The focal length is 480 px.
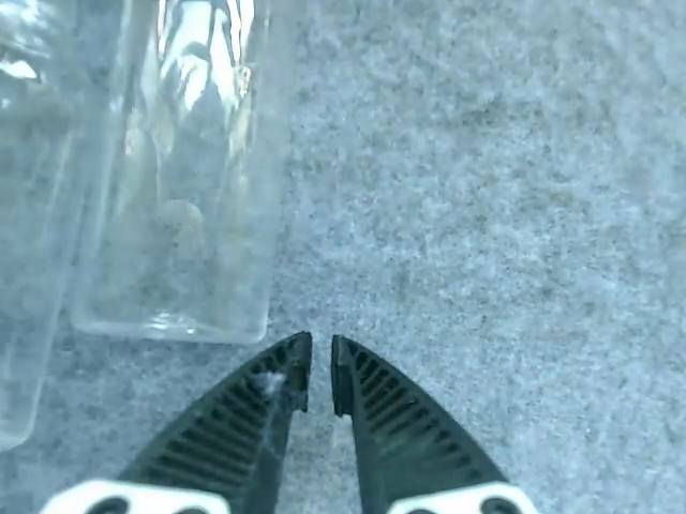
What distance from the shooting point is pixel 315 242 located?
13.6 centimetres

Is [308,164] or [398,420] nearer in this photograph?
[398,420]

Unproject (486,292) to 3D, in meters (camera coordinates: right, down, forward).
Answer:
(0.038, 0.010, 0.139)

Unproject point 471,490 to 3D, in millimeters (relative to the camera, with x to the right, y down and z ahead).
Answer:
(19, 37, 78)

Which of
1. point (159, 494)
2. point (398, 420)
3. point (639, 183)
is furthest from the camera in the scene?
point (639, 183)

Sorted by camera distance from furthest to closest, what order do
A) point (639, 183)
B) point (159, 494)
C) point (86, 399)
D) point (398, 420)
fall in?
point (639, 183)
point (86, 399)
point (398, 420)
point (159, 494)

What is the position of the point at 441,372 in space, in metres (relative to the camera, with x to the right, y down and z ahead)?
(0.024, 0.032, 0.135)

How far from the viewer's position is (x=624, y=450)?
0.450 ft

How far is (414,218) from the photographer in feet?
0.459

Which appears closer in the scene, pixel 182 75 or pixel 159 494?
pixel 159 494

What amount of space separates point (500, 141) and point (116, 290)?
117 millimetres

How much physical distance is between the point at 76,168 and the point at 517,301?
129mm

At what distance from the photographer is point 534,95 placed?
0.483ft

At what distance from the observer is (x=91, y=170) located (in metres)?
0.133

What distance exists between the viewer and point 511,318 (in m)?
0.139

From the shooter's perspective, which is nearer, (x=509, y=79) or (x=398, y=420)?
(x=398, y=420)

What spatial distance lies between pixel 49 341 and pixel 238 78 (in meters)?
0.088

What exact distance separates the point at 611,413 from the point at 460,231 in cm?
6.7

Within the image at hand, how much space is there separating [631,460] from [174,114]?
16.3cm

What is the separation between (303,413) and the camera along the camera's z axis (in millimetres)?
131

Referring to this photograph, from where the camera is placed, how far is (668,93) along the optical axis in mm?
151

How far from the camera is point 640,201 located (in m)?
0.146

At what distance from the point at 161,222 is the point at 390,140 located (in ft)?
0.226
